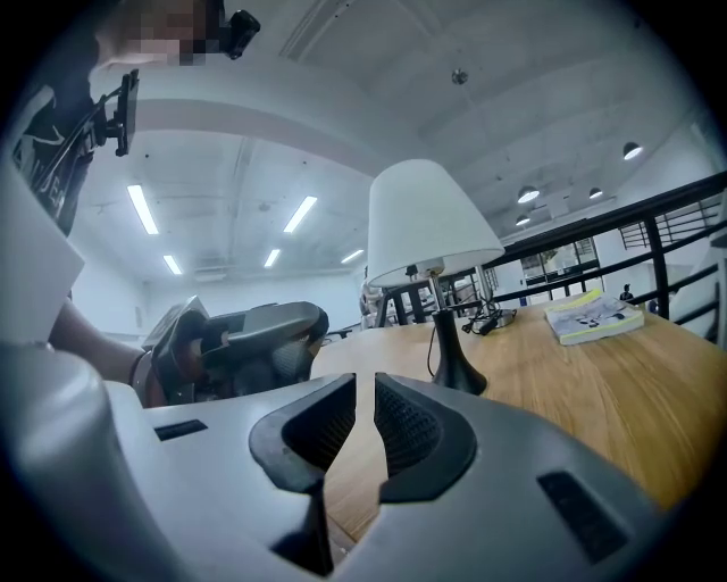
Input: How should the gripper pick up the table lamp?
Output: Grip it by the rigid stem rather than the shade, and keep clear of the cord.
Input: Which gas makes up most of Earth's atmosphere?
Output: Nitrogen
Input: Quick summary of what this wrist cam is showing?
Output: A gripper's jaws face a wooden table with a white-shaded lamp, some black cable and a book or packet with yellow edges, while a person holds another gripper-like device at left in a bright room with a railing.
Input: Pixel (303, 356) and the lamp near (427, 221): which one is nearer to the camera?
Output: Going with pixel (303, 356).
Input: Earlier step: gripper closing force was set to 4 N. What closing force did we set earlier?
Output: 4 N
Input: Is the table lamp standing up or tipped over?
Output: Standing upright
